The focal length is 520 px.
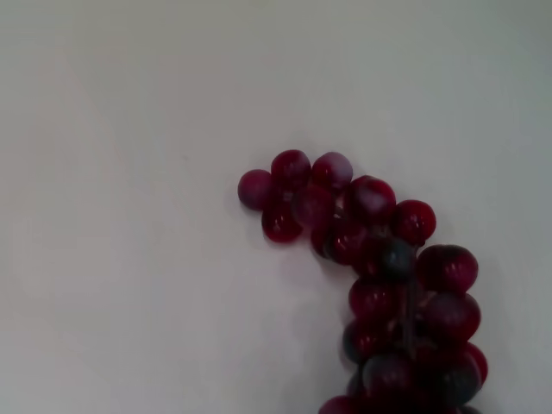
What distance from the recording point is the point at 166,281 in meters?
0.223

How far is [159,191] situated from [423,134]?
0.121m

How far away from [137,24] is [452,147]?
0.165m

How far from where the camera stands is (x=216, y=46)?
26.0 centimetres

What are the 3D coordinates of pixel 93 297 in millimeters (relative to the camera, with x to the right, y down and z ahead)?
(-75, 37, 223)

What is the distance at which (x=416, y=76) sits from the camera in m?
0.247

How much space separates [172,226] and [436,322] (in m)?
0.116

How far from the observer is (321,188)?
0.214m

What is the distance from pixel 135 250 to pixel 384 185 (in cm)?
10.9

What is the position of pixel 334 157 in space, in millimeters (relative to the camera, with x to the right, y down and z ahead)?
(27, -22, 219)

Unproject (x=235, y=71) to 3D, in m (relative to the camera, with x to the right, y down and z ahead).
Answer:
(-0.017, -0.067, 0.255)

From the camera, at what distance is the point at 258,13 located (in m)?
0.265

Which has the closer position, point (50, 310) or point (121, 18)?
point (50, 310)

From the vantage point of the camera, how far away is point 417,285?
0.198 meters

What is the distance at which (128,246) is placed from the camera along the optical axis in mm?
229

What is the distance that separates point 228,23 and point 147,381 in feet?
0.565

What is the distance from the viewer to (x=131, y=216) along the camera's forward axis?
23.4 cm

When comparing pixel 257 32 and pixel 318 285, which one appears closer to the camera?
pixel 318 285

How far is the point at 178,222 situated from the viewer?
0.759 feet

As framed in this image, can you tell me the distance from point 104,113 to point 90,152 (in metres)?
0.021
